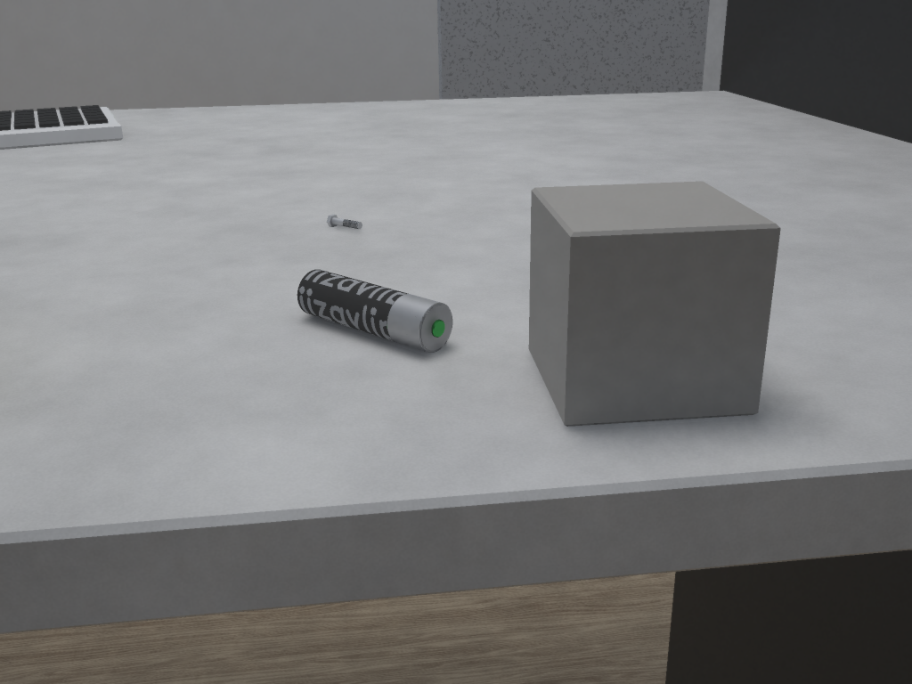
**Question:** depth of the battery located at <376, 310>
**Answer:** 0.325 m

**Question:** Is it more than 0.5 m from the camera to the cube located at <649, 301>? Return a boolean.
**Answer:** false

**Question:** Ranking pixel <320, 291> and the bolt located at <345, 223> by distance from the camera, which comes out farther?
**Answer:** the bolt located at <345, 223>

**Question:** How far does the camera sit from pixel <681, 193>?
**Answer:** 0.286 m

**Question:** What's the range from the camera to pixel <541, 612>?
**Answer:** 1.640 m

